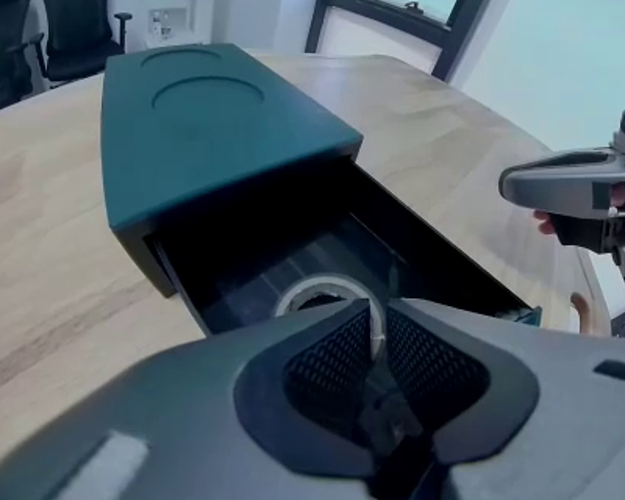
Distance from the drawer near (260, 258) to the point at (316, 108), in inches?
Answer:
It comes to 4.7 inches.
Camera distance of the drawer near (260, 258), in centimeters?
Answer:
Roughly 17.0 centimeters from the viewpoint.
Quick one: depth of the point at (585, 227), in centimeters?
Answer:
Around 10.6 centimeters.
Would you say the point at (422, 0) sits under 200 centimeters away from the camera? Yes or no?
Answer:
Yes.
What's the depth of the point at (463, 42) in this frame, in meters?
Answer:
Close to 0.608 meters.
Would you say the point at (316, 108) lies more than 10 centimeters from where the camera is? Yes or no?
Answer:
Yes.
